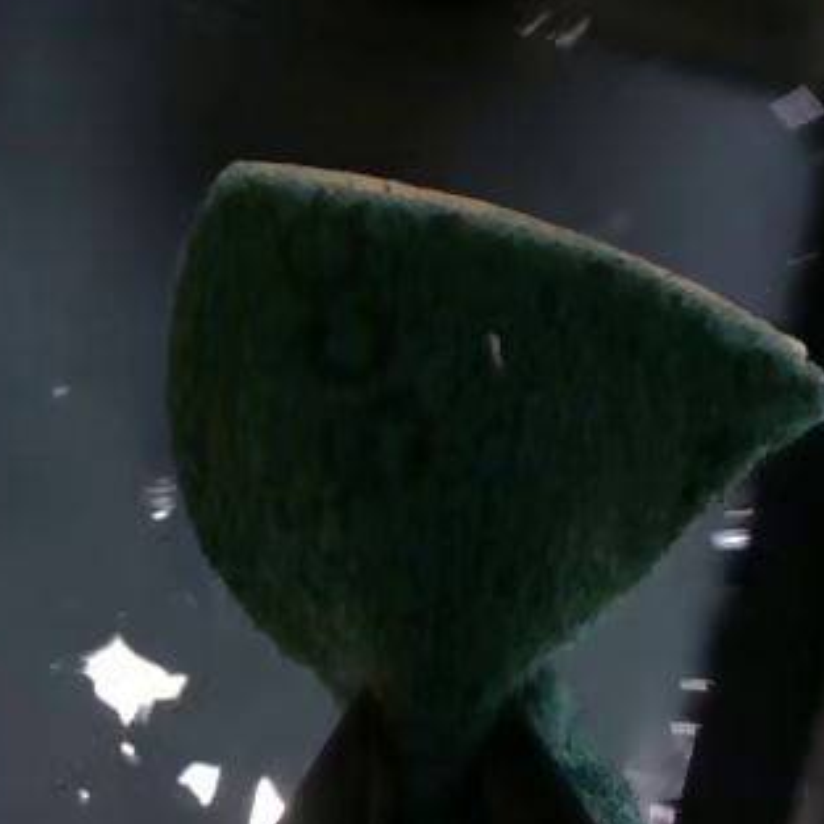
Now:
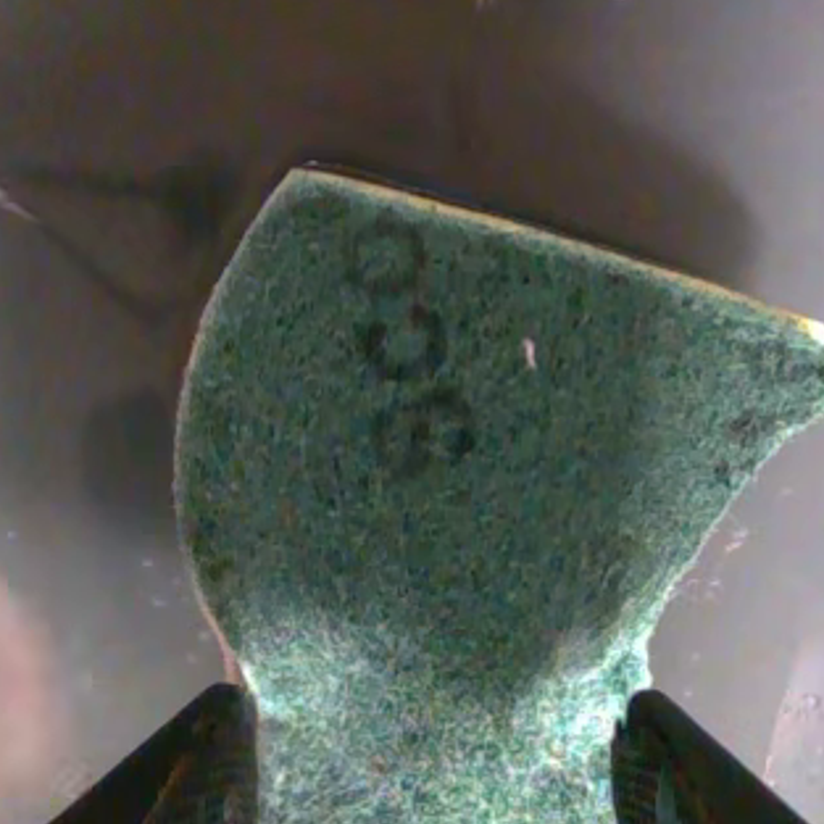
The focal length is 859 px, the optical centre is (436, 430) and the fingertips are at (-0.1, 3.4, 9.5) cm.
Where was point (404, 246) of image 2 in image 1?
[342, 239]
